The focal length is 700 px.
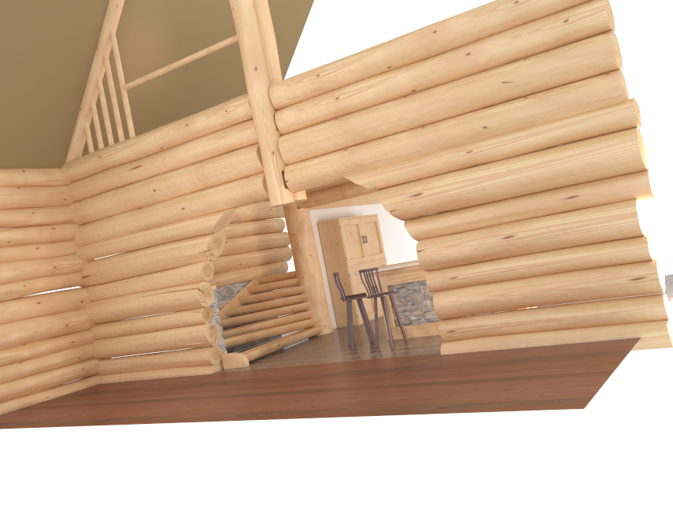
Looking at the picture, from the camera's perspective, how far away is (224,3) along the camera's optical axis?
1514cm

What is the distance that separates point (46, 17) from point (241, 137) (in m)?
4.12

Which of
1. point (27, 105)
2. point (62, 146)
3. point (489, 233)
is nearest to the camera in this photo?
point (489, 233)

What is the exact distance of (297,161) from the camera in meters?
11.0

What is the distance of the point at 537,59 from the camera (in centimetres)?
883

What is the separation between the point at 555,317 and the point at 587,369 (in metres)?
1.73

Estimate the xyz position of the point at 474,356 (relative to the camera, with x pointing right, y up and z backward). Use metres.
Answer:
(1.81, -1.36, -9.19)

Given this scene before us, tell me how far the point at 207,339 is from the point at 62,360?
3.23m

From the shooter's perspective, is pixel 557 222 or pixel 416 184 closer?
pixel 557 222

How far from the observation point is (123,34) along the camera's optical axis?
13.4 metres

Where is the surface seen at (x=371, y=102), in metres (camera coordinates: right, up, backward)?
(0.51, 2.19, -10.21)

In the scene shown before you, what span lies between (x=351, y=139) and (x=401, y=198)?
124 centimetres

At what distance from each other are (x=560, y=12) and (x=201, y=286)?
7242 mm

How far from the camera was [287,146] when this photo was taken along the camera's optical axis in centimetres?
1090

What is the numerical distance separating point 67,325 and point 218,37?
7.05 metres

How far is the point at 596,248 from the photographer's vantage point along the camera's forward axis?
8679 mm

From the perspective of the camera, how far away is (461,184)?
30.9 feet

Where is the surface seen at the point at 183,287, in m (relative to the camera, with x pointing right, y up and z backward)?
(-2.76, -0.64, -12.50)

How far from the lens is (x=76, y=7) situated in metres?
12.4

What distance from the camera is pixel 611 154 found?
839cm

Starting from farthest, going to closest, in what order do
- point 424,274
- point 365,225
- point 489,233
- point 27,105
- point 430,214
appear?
1. point 365,225
2. point 27,105
3. point 424,274
4. point 430,214
5. point 489,233

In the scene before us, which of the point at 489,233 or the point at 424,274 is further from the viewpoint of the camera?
the point at 424,274

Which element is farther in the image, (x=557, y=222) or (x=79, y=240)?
(x=79, y=240)
